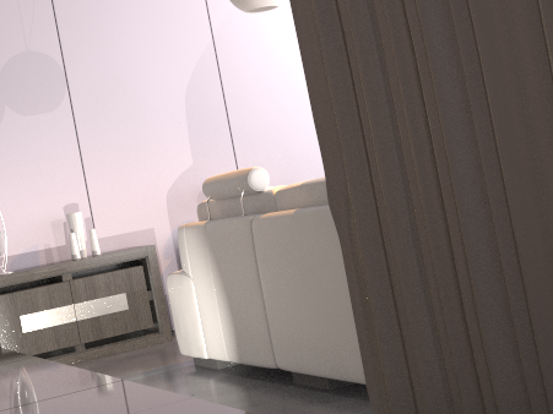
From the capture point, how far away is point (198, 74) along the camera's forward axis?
267 inches

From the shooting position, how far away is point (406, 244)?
200cm

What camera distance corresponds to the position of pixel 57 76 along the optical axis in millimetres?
6365

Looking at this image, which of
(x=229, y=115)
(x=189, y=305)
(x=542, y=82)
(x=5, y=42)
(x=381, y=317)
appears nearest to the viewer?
(x=542, y=82)

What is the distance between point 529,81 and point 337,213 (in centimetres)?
62

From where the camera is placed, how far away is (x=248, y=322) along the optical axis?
4.36 meters

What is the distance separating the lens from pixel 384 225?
2054mm

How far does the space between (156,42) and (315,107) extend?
4.65 meters

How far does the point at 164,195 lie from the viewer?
6.63m

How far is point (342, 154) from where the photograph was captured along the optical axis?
6.91 feet

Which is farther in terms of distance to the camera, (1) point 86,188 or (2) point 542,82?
(1) point 86,188

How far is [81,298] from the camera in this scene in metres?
5.91

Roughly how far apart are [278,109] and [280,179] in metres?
0.45

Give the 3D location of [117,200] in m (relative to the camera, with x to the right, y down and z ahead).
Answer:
(-0.96, -0.04, 6.49)

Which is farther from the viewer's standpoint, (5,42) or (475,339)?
(5,42)

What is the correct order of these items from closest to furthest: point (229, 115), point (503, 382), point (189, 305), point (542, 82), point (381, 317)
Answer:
point (542, 82) < point (503, 382) < point (381, 317) < point (189, 305) < point (229, 115)

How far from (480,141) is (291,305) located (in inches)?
91.0

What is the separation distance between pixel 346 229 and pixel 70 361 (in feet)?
13.1

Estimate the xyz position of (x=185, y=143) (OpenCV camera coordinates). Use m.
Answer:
(-0.56, -0.39, 6.71)

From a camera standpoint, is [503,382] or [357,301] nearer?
[503,382]

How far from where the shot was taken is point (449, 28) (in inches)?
70.7

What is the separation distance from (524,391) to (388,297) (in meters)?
0.37

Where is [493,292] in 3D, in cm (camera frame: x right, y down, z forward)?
(35, 14, 181)
